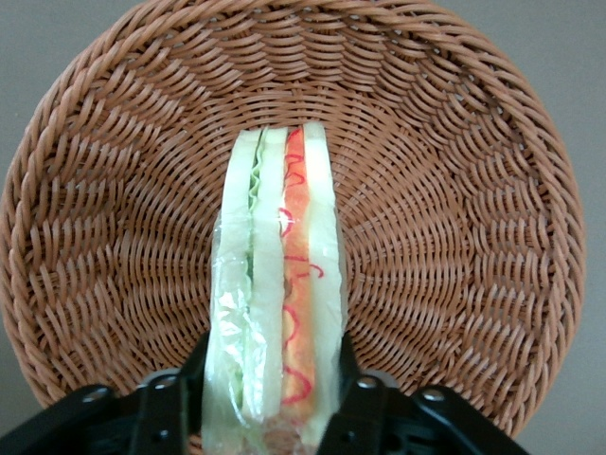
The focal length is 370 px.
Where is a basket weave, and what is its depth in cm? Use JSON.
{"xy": [454, 217], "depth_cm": 22.4}
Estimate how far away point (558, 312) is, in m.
0.186
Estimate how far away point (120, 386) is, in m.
0.215
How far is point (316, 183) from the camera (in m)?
0.162
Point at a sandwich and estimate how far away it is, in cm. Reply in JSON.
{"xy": [276, 283], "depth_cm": 13.9}
